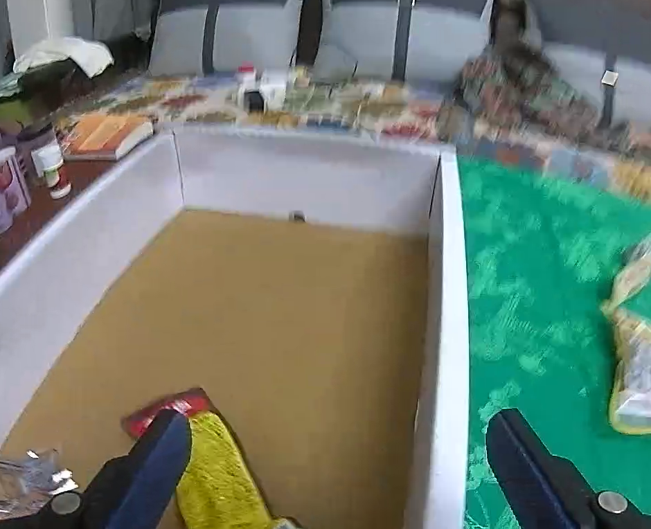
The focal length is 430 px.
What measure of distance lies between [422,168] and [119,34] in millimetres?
1632

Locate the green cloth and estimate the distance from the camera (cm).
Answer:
(539, 266), 41.9 cm

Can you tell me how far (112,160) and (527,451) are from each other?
0.90 metres

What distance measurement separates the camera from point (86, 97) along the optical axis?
4.101ft

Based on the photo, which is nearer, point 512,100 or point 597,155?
point 597,155

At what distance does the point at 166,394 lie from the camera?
0.933ft

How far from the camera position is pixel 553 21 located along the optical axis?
1.07m

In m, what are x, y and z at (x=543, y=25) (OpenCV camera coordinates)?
(0.683, -0.781, 1.081)

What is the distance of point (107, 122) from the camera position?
34.74 inches

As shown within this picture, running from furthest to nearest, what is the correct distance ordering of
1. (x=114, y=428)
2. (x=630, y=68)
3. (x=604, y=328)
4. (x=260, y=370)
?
(x=630, y=68)
(x=604, y=328)
(x=260, y=370)
(x=114, y=428)

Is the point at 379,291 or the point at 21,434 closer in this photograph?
the point at 21,434

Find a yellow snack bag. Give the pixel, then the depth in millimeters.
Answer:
[230,498], 218 millimeters

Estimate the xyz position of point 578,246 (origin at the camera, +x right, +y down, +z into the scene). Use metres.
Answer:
(0.305, -0.027, 0.452)

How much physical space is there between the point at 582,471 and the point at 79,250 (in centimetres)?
42.6

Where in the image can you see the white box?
(442, 266)

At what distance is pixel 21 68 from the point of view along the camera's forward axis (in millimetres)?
1069

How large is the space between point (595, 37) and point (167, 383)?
1.49 m

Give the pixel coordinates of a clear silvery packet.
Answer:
(19, 478)

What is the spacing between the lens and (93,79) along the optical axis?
1.24 m

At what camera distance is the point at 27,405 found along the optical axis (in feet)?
0.85

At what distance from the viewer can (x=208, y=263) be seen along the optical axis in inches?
15.82
